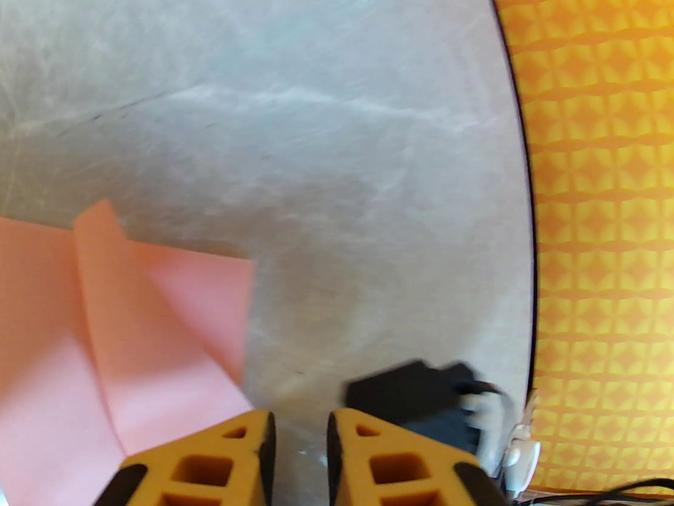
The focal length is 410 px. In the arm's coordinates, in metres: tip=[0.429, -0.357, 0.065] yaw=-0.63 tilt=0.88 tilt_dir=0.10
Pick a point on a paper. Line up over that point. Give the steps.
Paper: pixel (56, 448)
Going straight down, the gripper lands at: (167, 359)
Error right in the picture ≈ -0.045 m
Error up in the picture ≈ -0.029 m
Picture right, in the arm's axes = (cos(yaw), sin(yaw)) = (cos(-0.63), sin(-0.63)) = (0.808, -0.589)
Picture up, in the arm's axes = (-sin(yaw), cos(yaw)) = (0.589, 0.808)
Move = error right × picture right + error up × picture up = -0.045 × (0.808, -0.589) + (-0.029) × (0.589, 0.808) = (-0.053, 0.003) m
New position = tip + move = (0.429, -0.357) + (-0.053, 0.003) = (0.376, -0.354) m
Length of the move = √((-0.053)² + 0.003²) = 0.053 m
Lined up to begin with (within 0.02 m)? 0.053 ≥ 0.02, so no
